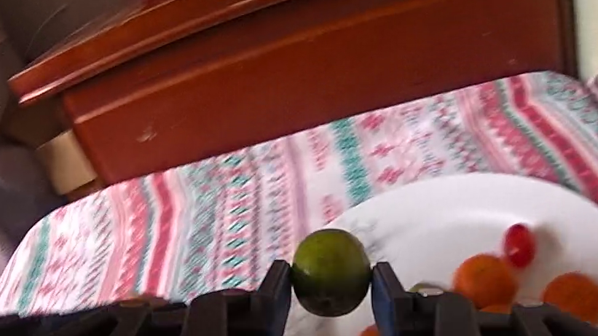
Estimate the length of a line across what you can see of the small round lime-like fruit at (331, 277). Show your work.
Real span ≈ 2.8 cm
Edge pixels: (331, 228), (331, 316)
Span in the image = 316 - 228 = 88 px
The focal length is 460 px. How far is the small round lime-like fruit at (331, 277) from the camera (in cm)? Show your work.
Distance = focal length × real span / span in the image = 460 × 2.8 / 88 = 14.6 cm
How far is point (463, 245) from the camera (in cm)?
26.0
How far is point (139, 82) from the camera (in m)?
0.338
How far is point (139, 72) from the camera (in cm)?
33.4
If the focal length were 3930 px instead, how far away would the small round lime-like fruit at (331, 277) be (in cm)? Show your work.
Distance = focal length × real span / span in the image = 3930 × 2.8 / 88 = 125.0 cm
